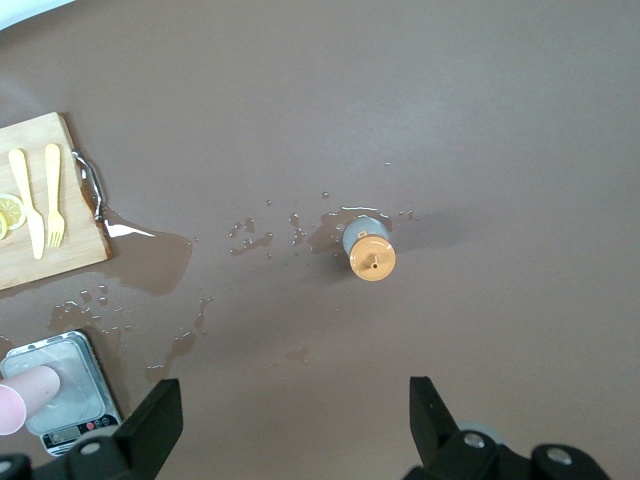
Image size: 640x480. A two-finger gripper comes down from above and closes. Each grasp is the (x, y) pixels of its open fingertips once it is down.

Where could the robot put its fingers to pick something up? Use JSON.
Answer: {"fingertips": [[343, 265], [400, 244]]}

